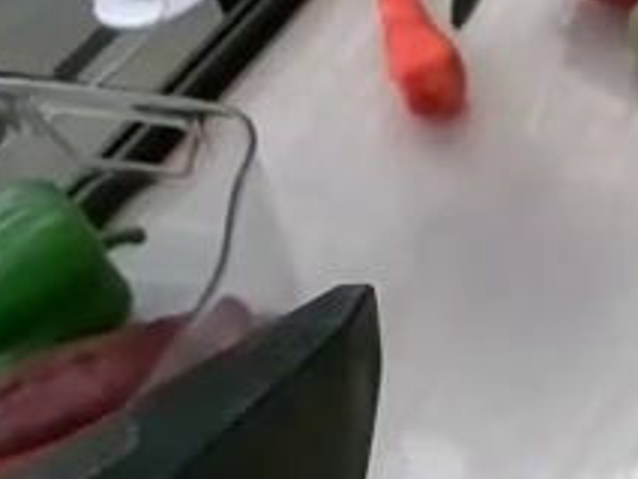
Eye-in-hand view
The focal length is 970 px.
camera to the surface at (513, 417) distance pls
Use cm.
36.5

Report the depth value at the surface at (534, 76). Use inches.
19.6

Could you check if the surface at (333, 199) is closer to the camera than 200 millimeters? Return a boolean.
false

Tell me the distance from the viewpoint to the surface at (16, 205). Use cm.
41.1

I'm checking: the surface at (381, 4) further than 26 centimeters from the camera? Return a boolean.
true

